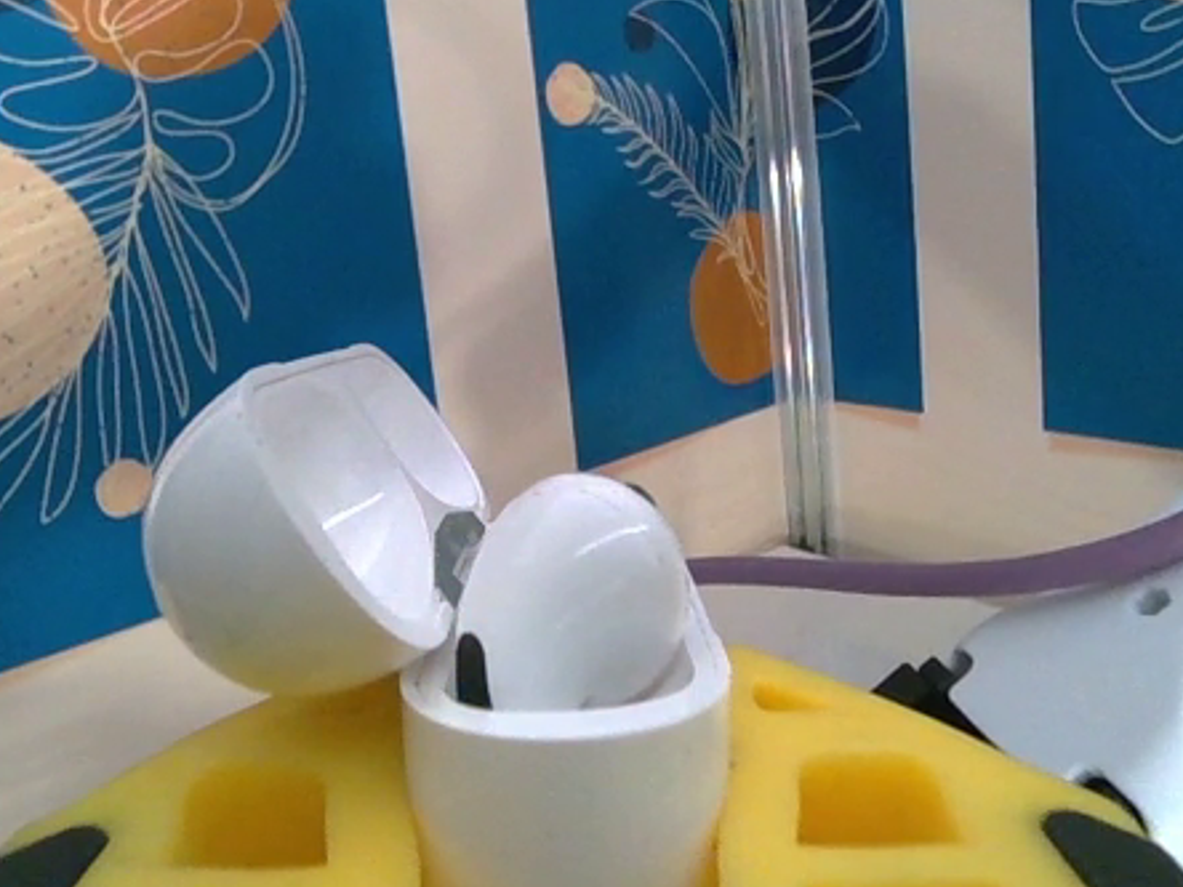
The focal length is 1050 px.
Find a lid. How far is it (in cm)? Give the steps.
Location: (305, 494)
Edges: (222, 396), (401, 664)
Span in the image = sqrt((401 - 222)**2 + (664 - 396)**2) = 322 px
Physical span ~ 2.0 cm
Distance = focal length * physical span / span in the image = 1050 * 2.0 / 322 = 6.5 cm
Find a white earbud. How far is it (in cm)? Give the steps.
Location: (571, 613)
Edges: (462, 592), (688, 592)
Span in the image = 688 - 462 = 226 px
Physical span ~ 1.5 cm
Distance = focal length * physical span / span in the image = 1050 * 1.5 / 226 = 7.0 cm
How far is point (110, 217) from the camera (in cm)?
63.2
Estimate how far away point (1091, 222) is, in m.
0.79
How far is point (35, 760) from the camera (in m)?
0.62
